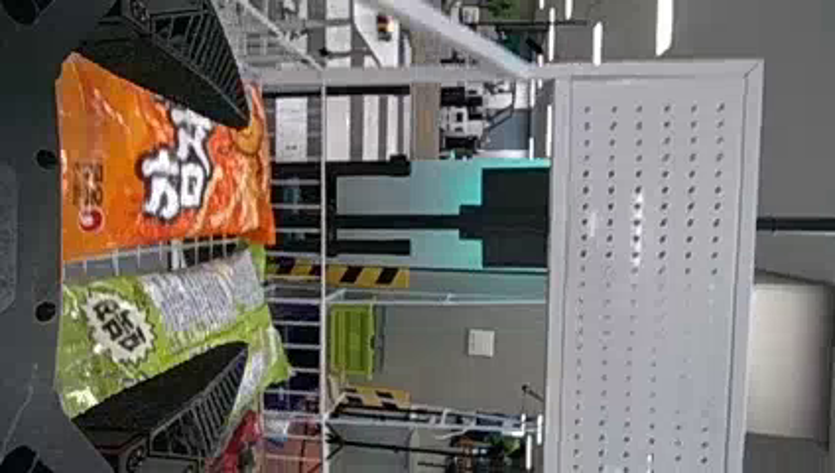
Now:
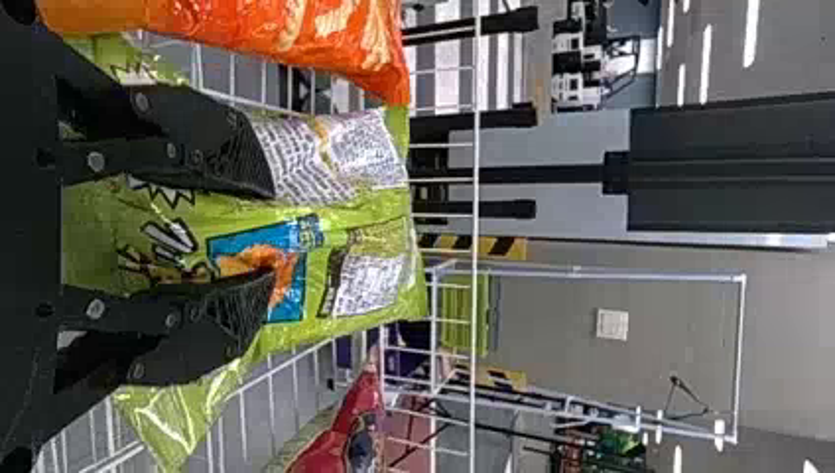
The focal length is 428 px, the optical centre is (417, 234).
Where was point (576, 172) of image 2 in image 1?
[438, 221]
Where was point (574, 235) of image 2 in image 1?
[449, 266]
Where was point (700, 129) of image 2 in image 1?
[532, 189]
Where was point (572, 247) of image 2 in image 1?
[447, 276]
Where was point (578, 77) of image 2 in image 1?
[463, 111]
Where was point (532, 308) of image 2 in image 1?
[414, 332]
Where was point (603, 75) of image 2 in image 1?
[485, 110]
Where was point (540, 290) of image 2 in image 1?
[421, 315]
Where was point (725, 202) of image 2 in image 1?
hidden
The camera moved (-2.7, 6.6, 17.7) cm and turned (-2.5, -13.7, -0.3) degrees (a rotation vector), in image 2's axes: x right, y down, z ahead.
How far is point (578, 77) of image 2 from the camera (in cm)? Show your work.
In image 1: (463, 111)
Lens distortion: small
Corrected for the turn = (463, 111) rotated by (2.5, 13.7, 0.3) degrees = (574, 83)
Disparity in y = 83 − 77 = 6 px, too small to triangulate
Depth ≈ 814.3 cm
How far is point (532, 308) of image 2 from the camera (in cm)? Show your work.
In image 1: (414, 332)
Lens distortion: small
Corrected for the turn = (414, 332) rotated by (2.5, 13.7, 0.3) degrees = (517, 315)
Disparity in x = 517 − 532 = -15 px
Pixels from centre = 517 − 417 = 100 px
Depth = (focal length × move right − pixels from centre × move ahead) ÷ disparity = (428 × (-2.7) − 100 × 17.7) ÷ (-15) = (-1155.6 − 1770) ÷ (-15) = -2925.6 ÷ (-15) = 195.0 cm
